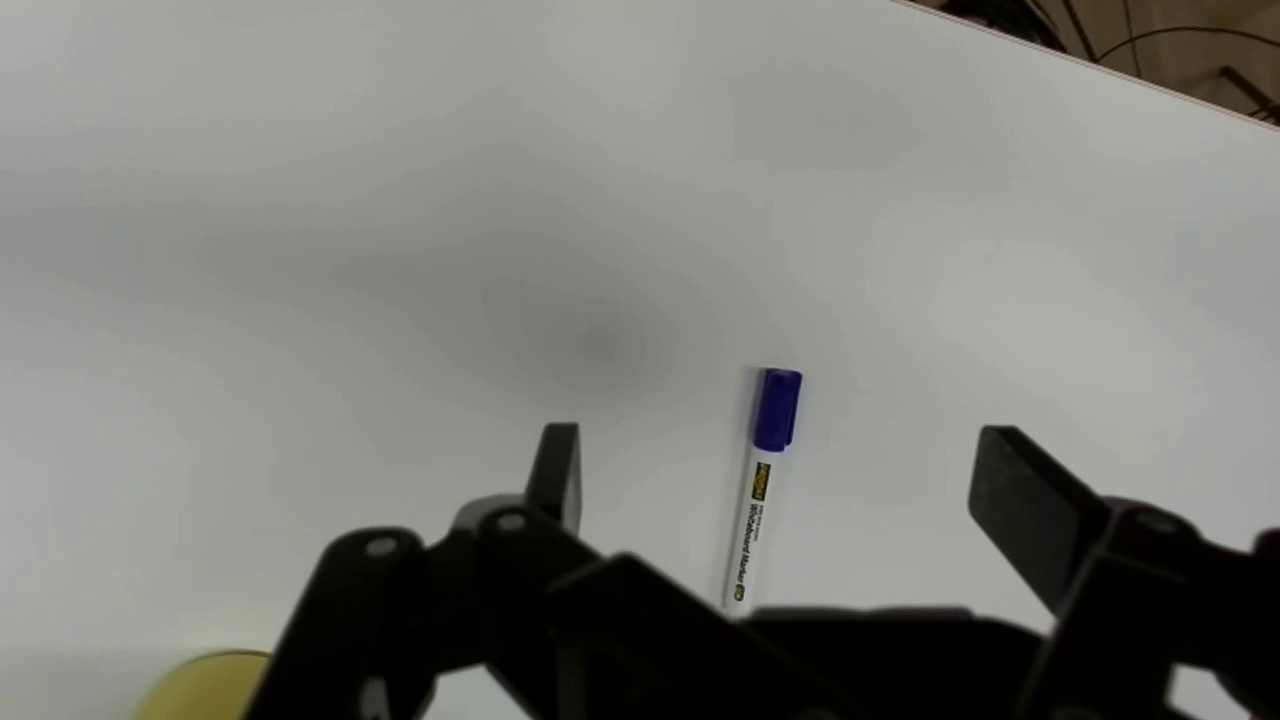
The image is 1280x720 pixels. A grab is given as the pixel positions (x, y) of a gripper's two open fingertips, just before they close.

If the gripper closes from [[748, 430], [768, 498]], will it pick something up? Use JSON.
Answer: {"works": false, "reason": "too_narrow"}

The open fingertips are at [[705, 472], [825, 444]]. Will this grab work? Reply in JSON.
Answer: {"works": true}

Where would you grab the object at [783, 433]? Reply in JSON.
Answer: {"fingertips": [[719, 484], [786, 491]]}

